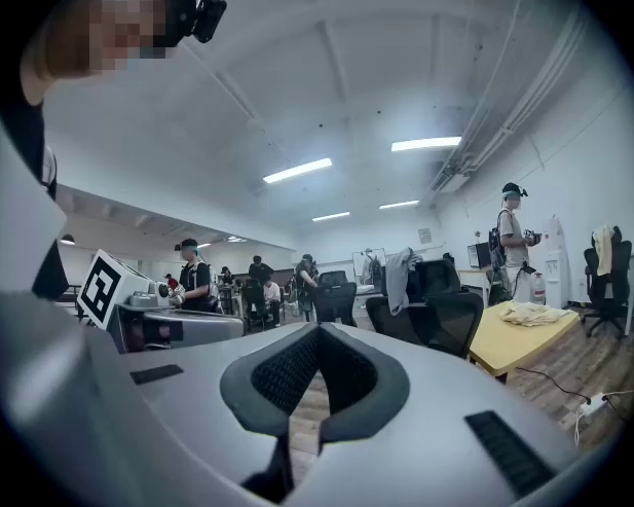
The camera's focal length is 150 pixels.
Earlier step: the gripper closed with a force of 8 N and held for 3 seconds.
I'd like the distance from the camera to the surface at 386,181.
Around 4.07 metres.

What depth does the camera see the surface at 285,107 at?
The surface at 285,107 sits about 1.91 metres away.

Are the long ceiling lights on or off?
On

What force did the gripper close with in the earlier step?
The gripper closed with a force of 8 N.

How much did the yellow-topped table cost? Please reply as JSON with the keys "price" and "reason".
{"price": null, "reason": "The photo doesn't show what the table cost."}

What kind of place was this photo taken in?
A large indoor workspace or lab

